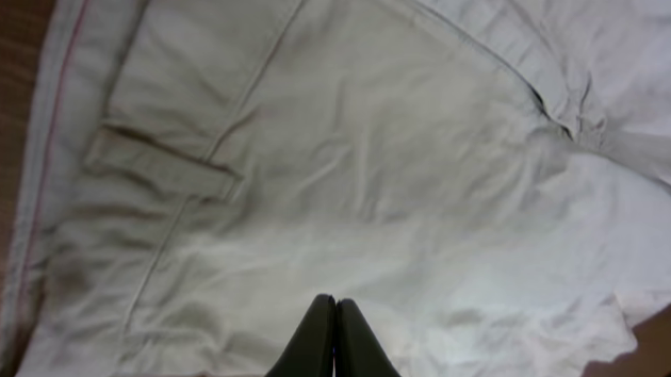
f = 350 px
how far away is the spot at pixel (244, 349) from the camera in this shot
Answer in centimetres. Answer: 22
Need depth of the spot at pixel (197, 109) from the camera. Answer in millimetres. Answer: 145
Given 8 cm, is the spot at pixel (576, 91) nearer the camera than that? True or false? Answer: false
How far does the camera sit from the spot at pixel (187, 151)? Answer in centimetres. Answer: 15
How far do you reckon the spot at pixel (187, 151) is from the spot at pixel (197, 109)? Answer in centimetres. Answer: 2
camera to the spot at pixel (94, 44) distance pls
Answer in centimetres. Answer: 12
